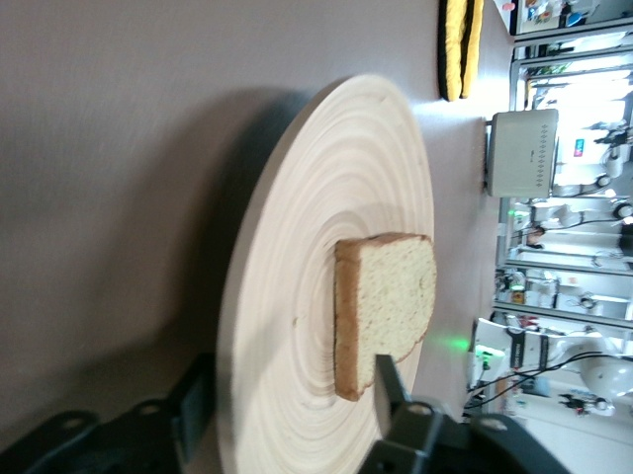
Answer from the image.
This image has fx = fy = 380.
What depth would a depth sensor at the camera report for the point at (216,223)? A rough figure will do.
About 189 mm from the camera.

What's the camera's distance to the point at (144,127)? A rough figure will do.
The point at (144,127) sits about 151 mm away.

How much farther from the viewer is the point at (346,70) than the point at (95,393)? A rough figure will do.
The point at (346,70) is 161 mm farther back.

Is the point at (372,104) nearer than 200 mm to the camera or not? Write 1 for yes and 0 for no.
0

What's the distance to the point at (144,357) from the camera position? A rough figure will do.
About 159 mm from the camera.

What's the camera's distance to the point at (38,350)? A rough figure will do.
Estimated at 123 mm.

